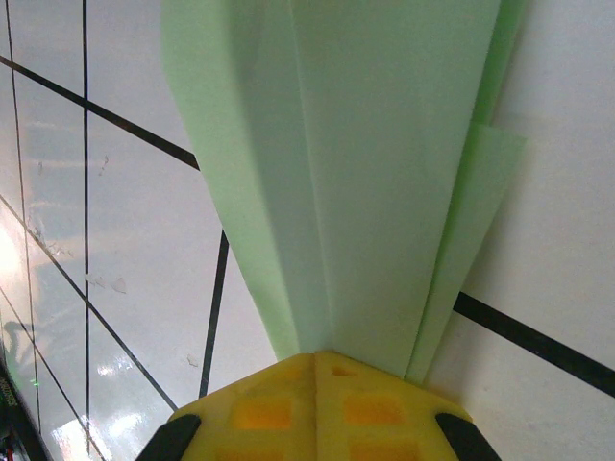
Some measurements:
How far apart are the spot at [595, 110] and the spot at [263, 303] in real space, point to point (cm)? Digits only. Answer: 7.9
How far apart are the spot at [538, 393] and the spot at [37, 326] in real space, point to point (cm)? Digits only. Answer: 31.8
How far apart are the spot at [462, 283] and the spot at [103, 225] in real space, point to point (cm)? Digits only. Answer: 15.5
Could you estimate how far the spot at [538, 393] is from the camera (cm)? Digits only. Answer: 6.3
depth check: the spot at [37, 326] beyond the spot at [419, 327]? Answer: yes
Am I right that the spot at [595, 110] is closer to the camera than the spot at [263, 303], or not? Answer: yes
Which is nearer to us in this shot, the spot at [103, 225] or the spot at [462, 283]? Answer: spot at [462, 283]
